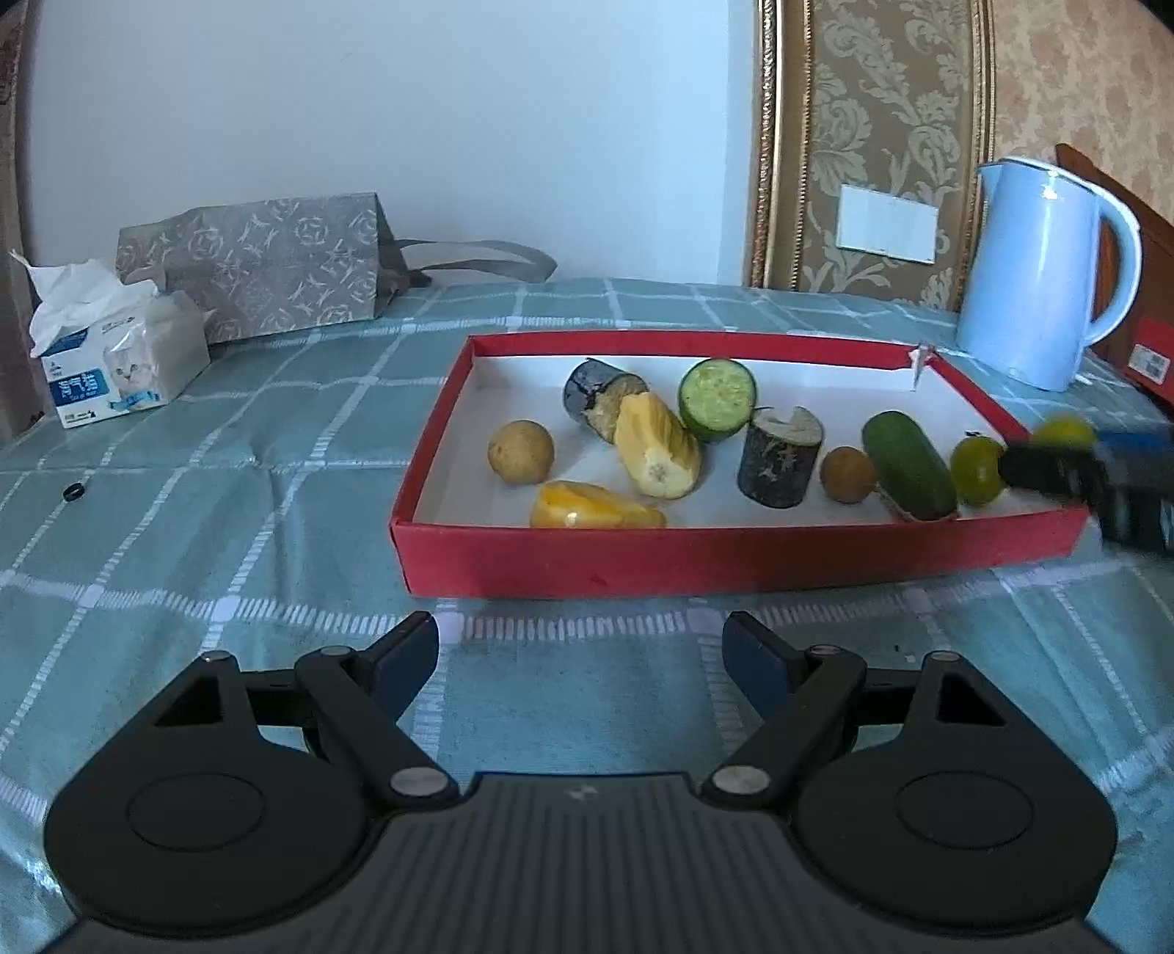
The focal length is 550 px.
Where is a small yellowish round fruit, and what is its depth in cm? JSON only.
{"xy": [523, 445], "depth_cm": 23.2}
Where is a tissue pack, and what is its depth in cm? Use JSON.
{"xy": [140, 356], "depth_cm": 30.1}
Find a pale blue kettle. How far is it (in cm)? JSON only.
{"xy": [1025, 316], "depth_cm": 39.6}
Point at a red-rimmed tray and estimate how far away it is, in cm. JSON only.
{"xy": [462, 538], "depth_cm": 17.0}
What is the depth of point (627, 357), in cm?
33.2
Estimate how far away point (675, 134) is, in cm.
63.7
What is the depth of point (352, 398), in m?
0.326
